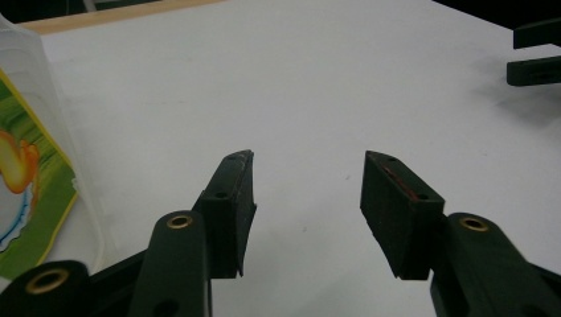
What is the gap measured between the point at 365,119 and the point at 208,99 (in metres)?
0.14

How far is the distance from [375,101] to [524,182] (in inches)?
5.18

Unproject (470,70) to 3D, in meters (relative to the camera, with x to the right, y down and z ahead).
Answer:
(0.217, -0.099, 0.322)

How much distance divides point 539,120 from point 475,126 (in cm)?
7.1

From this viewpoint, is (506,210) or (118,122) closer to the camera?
(506,210)

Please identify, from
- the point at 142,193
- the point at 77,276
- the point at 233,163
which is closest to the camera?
the point at 77,276

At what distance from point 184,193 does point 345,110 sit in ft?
0.51

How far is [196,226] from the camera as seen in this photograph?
68 mm

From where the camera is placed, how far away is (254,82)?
10.80 inches

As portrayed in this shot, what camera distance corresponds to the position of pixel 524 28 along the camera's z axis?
0.29 metres

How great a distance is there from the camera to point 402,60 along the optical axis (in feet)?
1.07

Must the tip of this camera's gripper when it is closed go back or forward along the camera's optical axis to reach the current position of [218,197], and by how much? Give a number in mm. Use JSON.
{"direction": "back", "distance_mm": 35}

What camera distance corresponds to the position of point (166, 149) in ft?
0.69

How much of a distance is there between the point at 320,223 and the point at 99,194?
5.52 inches

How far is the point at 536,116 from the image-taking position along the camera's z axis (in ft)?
0.89

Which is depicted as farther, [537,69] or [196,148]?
[537,69]

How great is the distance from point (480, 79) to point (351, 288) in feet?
0.94

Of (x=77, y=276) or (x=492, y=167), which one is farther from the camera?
(x=492, y=167)

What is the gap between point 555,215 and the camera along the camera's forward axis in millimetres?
196

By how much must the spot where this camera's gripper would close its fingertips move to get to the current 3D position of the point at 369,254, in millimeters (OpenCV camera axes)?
(43, 50, 55)

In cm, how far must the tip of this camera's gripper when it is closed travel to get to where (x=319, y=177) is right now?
9.3

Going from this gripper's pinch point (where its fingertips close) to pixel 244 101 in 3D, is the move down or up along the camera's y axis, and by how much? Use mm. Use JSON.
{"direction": "up", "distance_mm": 57}

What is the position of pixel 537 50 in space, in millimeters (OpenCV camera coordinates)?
(323, -134, 356)

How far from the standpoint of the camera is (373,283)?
0.16 m

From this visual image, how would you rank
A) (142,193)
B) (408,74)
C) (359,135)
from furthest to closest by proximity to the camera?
(408,74) > (359,135) > (142,193)

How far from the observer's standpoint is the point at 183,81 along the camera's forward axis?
0.27 meters

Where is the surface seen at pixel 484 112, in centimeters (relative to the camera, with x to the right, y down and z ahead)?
(19.6, -4.3, 27.0)
